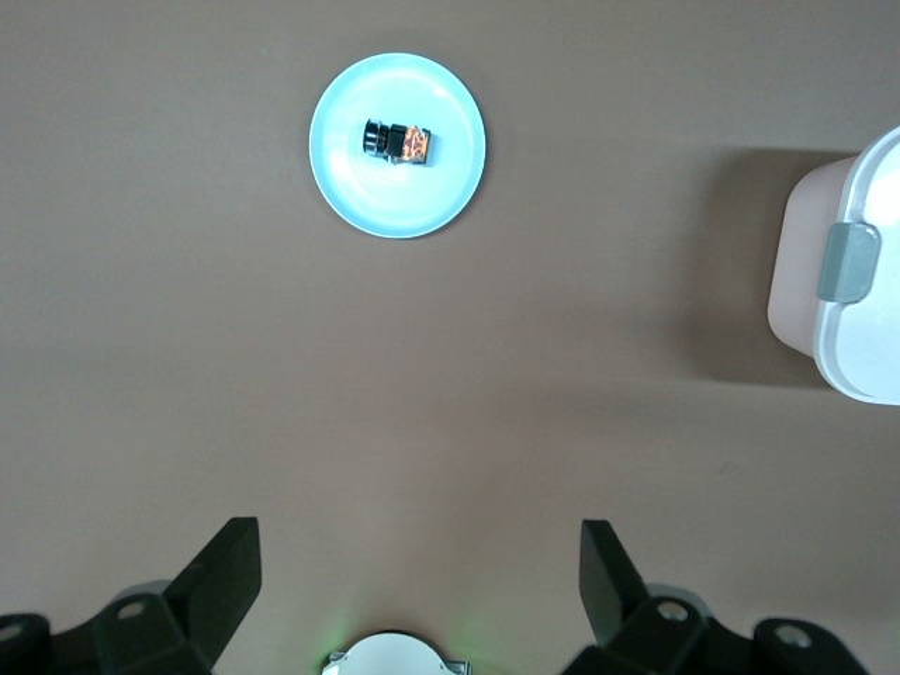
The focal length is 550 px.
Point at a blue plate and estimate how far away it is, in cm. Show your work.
Location: (388, 200)
Edge pixels: (397, 54), (397, 238)
Span in pixels = 238 - 54 = 184 px
Physical span ~ 18.5 cm
Distance from the camera = focal length * physical span / span in pixels = 550 * 18.5 / 184 = 55.3 cm
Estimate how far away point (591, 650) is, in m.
0.087
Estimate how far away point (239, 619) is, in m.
0.135
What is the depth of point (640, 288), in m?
0.606
